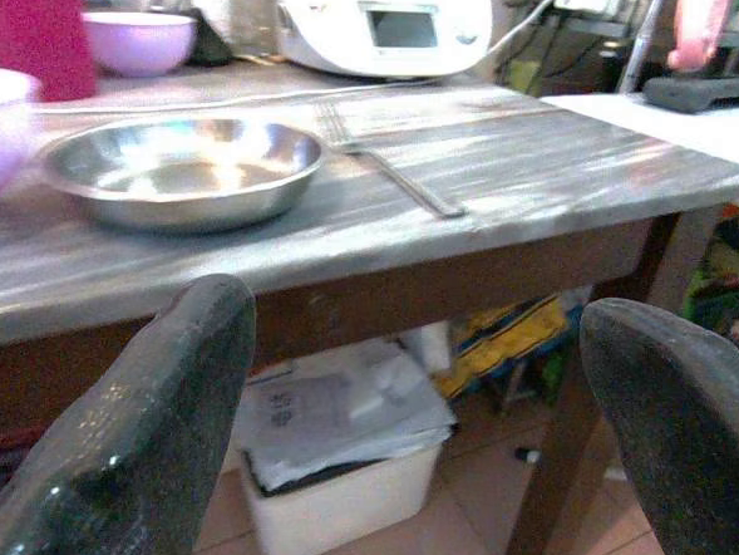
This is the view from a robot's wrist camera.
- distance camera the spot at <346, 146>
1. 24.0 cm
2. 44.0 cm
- 2. 44.0 cm
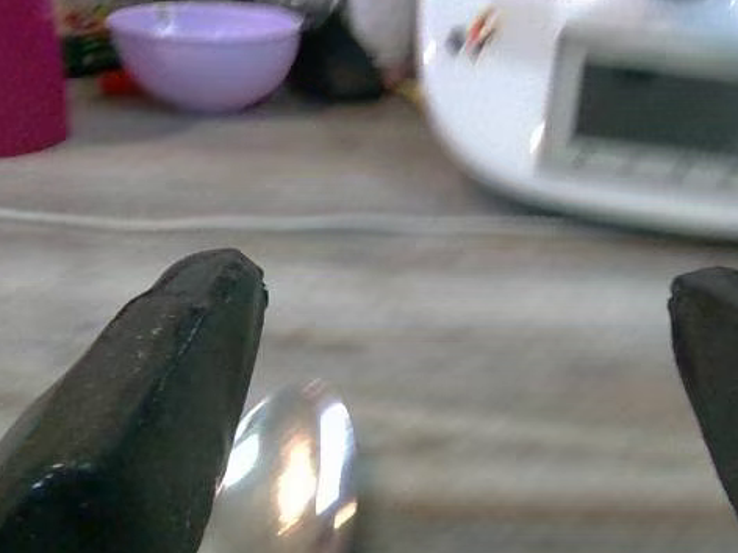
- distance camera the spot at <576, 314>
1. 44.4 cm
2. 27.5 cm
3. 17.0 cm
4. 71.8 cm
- 2. 27.5 cm
